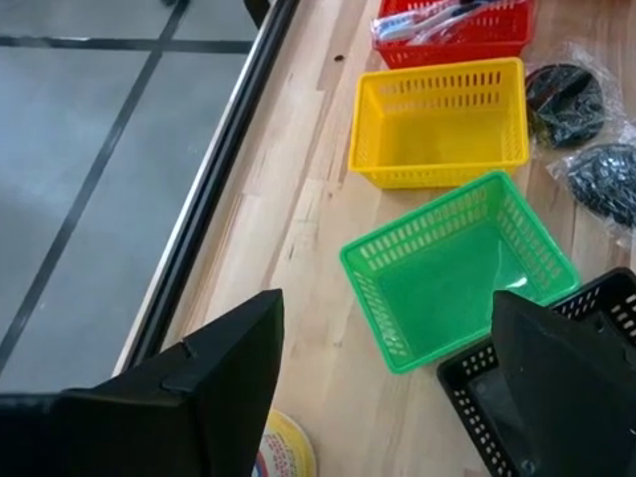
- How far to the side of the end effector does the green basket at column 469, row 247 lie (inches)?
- 3.8 in right
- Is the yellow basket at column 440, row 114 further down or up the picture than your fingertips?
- Up
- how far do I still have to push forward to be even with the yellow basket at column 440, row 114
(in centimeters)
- 36.8 cm
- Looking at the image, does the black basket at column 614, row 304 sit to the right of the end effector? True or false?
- True
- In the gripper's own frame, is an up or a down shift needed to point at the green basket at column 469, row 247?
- Down
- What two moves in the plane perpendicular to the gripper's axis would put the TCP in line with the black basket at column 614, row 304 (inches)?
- 7.5 in right, 3.9 in down
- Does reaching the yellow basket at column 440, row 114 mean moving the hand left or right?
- Right
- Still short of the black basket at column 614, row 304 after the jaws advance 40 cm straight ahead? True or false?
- False
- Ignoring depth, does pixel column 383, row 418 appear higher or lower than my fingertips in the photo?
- Lower
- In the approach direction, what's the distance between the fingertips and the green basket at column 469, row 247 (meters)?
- 0.266 m
